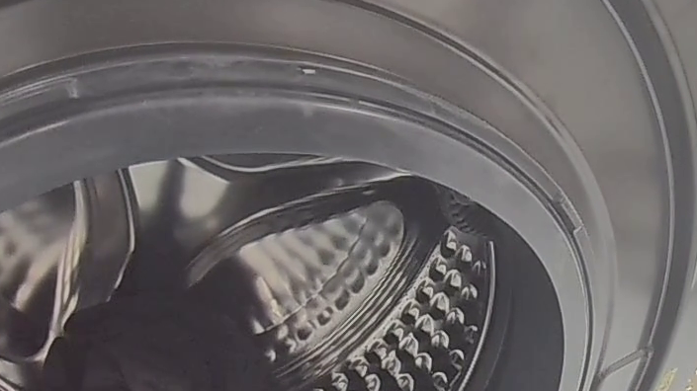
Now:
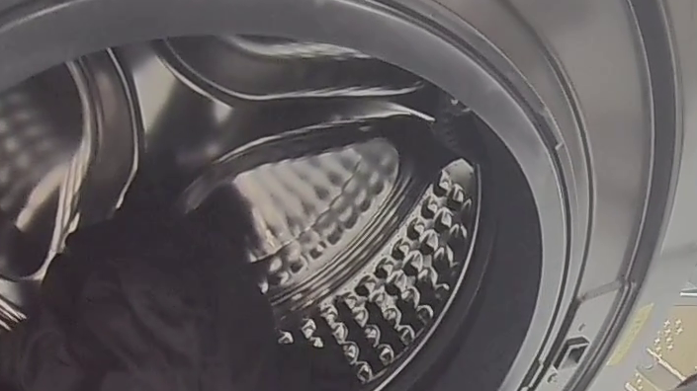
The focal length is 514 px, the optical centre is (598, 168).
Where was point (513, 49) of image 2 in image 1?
[524, 135]
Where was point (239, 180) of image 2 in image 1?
[243, 251]
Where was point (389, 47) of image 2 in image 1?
[385, 149]
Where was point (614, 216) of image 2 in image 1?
[635, 287]
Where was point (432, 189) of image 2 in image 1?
[439, 249]
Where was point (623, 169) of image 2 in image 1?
[643, 240]
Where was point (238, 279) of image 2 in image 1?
[245, 356]
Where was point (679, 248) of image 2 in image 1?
out of view
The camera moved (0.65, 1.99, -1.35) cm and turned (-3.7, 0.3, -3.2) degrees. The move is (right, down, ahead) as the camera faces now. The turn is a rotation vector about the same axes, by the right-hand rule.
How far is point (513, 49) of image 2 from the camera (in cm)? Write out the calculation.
In image 1: (524, 135)
Lens distortion: small
Without the rotation = (524, 135) rotated by (3.7, -0.3, 3.2) degrees = (524, 97)
Shift in y = 97 − 49 = 48 px
Pixels from centre = 97 − 168 = -71 px
Depth = (focal length × move down − pixels from centre × move ahead) / shift = (514 × 1.99 − (-71) × (-1.35)) / 48 = (1022.86 − 95.85) / 48 = 927.01 / 48 = 19.3 cm
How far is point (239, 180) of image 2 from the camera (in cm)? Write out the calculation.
In image 1: (243, 251)
Lens distortion: too large to triangulate
Depth by eye ≈ 38.8 cm
